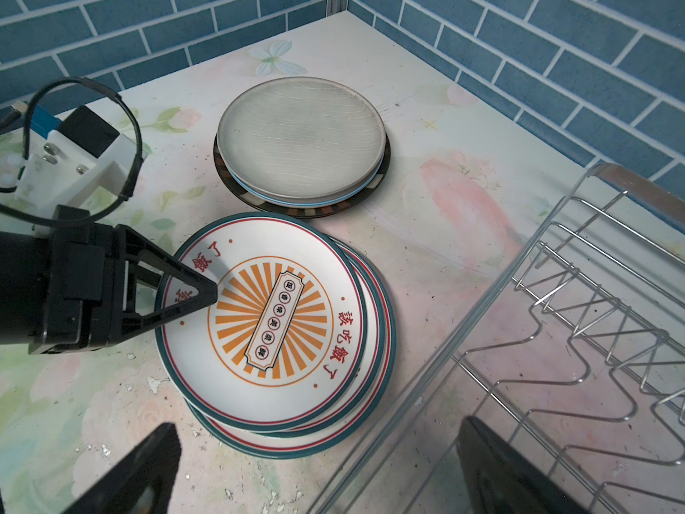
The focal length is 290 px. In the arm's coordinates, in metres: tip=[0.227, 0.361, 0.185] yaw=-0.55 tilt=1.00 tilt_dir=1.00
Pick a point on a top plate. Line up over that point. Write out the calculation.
Top plate: at (300, 136)
Where the gripper would land: (305, 445)
Offset right in the picture ≈ -0.010 m
Offset up in the picture ≈ 0.324 m
Picture right, in the arm's axes = (cos(yaw), sin(yaw)) = (cos(-0.55), sin(-0.55)) = (0.853, -0.523)
Picture up, in the arm's axes = (-sin(yaw), cos(yaw)) = (0.523, 0.853)
Move = offset right × picture right + offset up × picture up = -0.010 × (0.853, -0.523) + 0.324 × (0.523, 0.853) = (0.161, 0.282) m
Target = tip + move = (0.227, 0.361) + (0.161, 0.282) = (0.388, 0.643) m
Distance to move = √(0.161² + 0.282²) = 0.325 m
Already lined up (within 0.02 m)? 0.325 ≥ 0.02, so no
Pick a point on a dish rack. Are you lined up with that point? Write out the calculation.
Dish rack: at (571, 359)
Where the gripper would land: (305, 445)
Offset right in the picture ≈ 0.262 m
Offset up in the picture ≈ 0.068 m
Picture right, in the arm's axes = (cos(yaw), sin(yaw)) = (cos(-0.55), sin(-0.55)) = (0.853, -0.523)
Picture up, in the arm's axes = (-sin(yaw), cos(yaw)) = (0.523, 0.853)
Move = offset right × picture right + offset up × picture up = 0.262 × (0.853, -0.523) + 0.068 × (0.523, 0.853) = (0.259, -0.079) m
Target = tip + move = (0.227, 0.361) + (0.259, -0.079) = (0.486, 0.282) m
Distance to move = √(0.259² + (-0.079)²) = 0.271 m
Lined up (within 0.02 m)? 0.271 ≥ 0.02, so no
